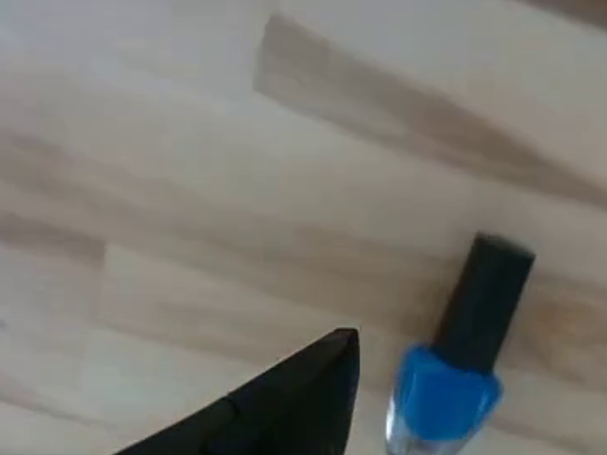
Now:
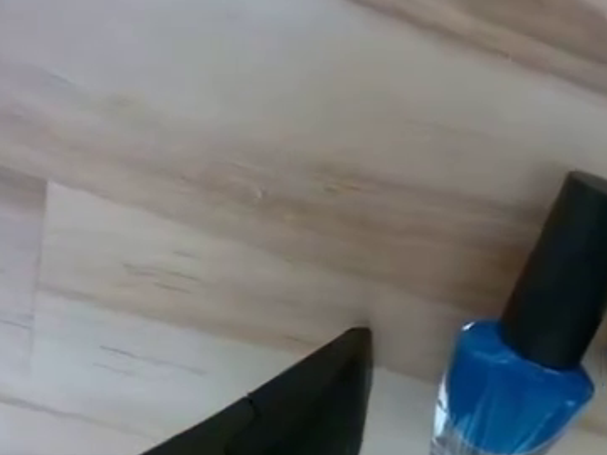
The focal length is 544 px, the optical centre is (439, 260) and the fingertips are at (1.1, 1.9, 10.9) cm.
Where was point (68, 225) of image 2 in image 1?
[119, 276]
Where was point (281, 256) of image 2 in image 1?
[274, 295]
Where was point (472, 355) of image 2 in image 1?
[416, 367]
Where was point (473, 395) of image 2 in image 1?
[418, 398]
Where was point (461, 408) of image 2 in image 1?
[409, 409]
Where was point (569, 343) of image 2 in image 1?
[484, 357]
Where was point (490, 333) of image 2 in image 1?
[427, 349]
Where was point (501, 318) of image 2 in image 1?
[434, 338]
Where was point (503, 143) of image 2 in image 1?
[431, 213]
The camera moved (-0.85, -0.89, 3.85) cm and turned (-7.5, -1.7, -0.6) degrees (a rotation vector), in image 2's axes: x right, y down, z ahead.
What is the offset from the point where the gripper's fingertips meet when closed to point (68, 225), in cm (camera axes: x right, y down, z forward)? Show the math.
In image 1: (119, 276)
Lens distortion: small
Without the rotation = (119, 276) rotated by (7.5, 1.7, 0.6) degrees = (139, 202)
Disparity in x = 139 − 68 = 71 px
Pixels from centre = 139 − 439 = -300 px
Depth = (focal length × move right − pixels from centre × move ahead) / disparity = (544 × (-0.85) − (-300) × 3.85) / 71 = (-462.4 − (-1155)) / 71 = 692.6 / 71 = 9.8 cm
Right of the camera = (x − centre x) × depth / focal length = (68 − 439) × 9.8 / 544 = -6.7 cm
Down from the camera = (y − centre y) × depth / focal length = (225 − 260) × 9.8 / 544 = -0.6 cm
From the fingertips = (right, down, depth) − fingertips = (-6.7, -0.6, 9.8) − (1.1, 1.9, 10.9) = (-7.8, -2.5, -1.1) cm
If I closed now, would that point be between the fingertips? no
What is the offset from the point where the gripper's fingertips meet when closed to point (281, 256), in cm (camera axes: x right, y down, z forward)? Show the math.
In image 1: (274, 295)
Lens distortion: small
Without the rotation = (274, 295) rotated by (7.5, 1.7, 0.6) degrees = (291, 222)
Disparity in y = 222 − 256 = -34 px
Pixels from centre = 222 − 260 = -38 px
Depth = (focal length × move down − pixels from centre × move ahead) / disparity = (544 × (-0.89) − (-38) × 3.85) / (-34) = (-484.16 − (-146.3)) / (-34) = -337.86 / (-34) = 9.9 cm
Right of the camera = (x − centre x) × depth / focal length = (281 − 439) × 9.9 / 544 = -2.9 cm
Down from the camera = (y − centre y) × depth / focal length = (256 − 260) × 9.9 / 544 = -0.1 cm
From the fingertips = (right, down, depth) − fingertips = (-2.9, -0.1, 9.9) − (1.1, 1.9, 10.9) = (-4.0, -2.0, -1.0) cm
If I closed now, would that point be between the fingertips? no
